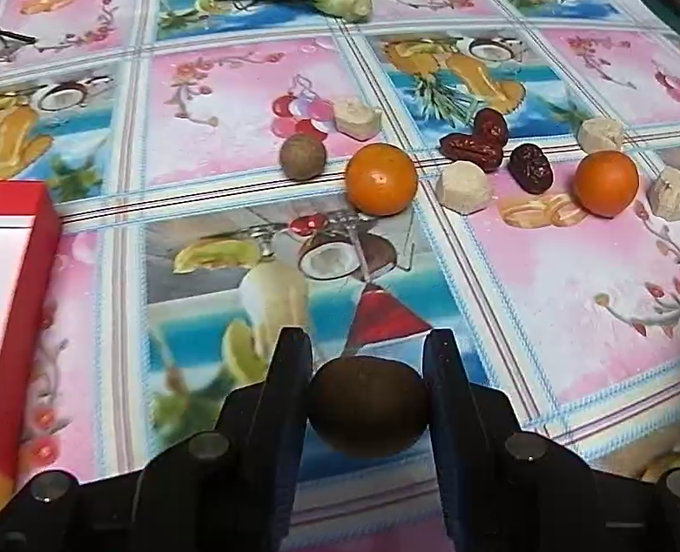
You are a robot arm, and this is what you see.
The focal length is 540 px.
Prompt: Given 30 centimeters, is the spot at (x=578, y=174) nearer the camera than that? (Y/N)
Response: Y

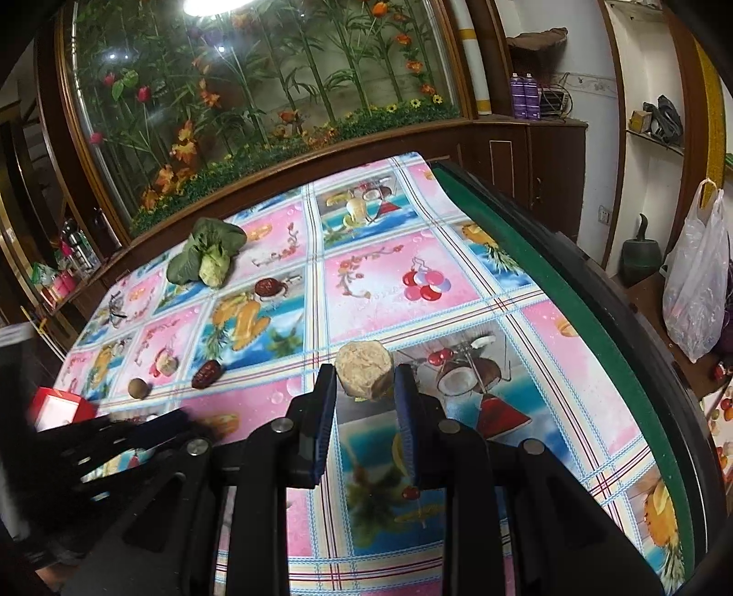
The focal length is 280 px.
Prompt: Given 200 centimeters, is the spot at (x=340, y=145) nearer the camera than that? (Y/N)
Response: Y

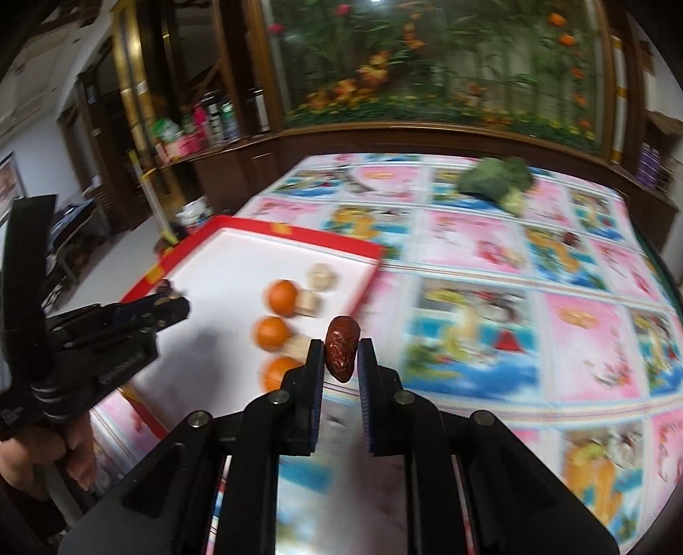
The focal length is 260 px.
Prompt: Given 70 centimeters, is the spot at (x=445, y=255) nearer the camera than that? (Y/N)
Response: Y

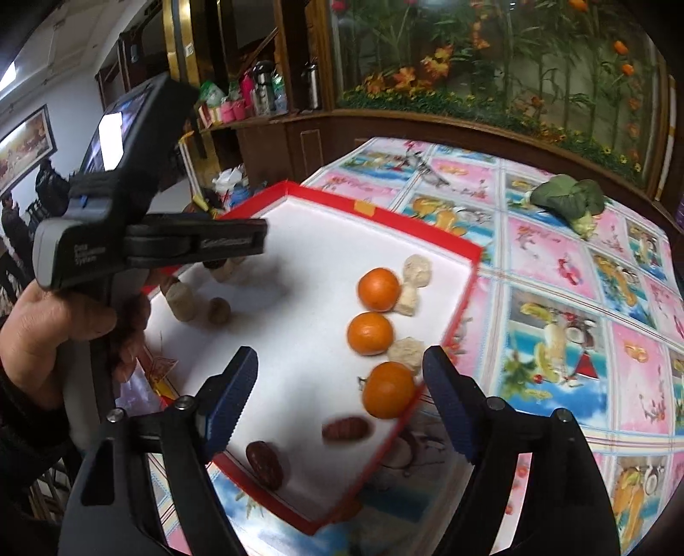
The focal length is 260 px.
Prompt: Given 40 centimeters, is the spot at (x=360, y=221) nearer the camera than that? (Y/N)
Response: Y

